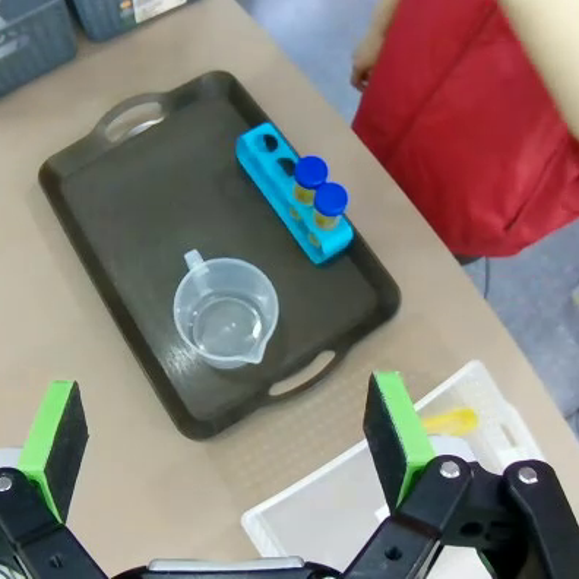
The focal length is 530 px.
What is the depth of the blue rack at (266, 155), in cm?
60.4
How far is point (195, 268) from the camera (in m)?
0.495
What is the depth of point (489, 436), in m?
0.503
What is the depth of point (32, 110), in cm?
70.6
